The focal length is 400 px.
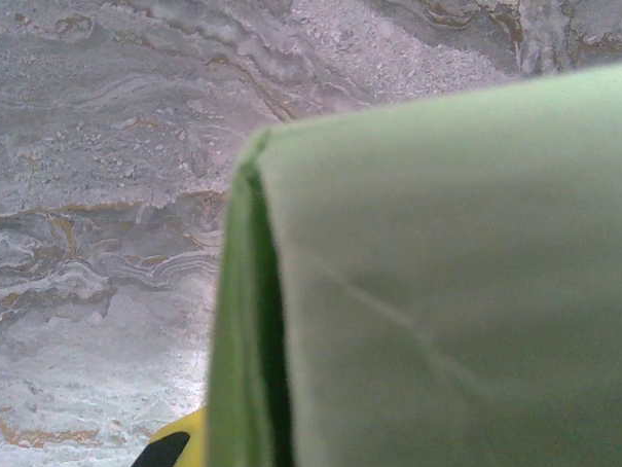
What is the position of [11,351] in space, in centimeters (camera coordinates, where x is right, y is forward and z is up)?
(-17.1, 23.0, -6.7)

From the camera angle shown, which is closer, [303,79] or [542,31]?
[303,79]

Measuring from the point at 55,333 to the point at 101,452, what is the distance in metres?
0.074

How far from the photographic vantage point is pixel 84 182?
0.241 meters

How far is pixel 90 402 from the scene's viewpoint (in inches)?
9.21

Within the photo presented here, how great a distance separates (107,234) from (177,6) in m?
0.148

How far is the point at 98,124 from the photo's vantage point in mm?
245

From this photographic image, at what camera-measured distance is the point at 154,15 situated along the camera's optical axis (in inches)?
9.97

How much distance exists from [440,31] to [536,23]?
0.249 ft

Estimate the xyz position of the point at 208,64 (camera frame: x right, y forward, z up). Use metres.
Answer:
(-0.065, 0.256, 0.107)

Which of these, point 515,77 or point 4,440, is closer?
point 4,440

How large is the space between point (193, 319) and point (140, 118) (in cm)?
12.6

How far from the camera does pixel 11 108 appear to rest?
239 mm

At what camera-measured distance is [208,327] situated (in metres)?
0.246

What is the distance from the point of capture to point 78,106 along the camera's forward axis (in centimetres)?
24.4

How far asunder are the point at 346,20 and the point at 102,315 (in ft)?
0.798

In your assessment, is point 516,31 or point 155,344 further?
point 516,31

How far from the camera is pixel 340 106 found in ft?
0.871

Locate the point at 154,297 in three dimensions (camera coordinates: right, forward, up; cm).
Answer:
(-9.4, 24.3, -3.9)

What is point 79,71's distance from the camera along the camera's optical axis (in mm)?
245

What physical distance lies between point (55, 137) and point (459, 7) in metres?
0.279
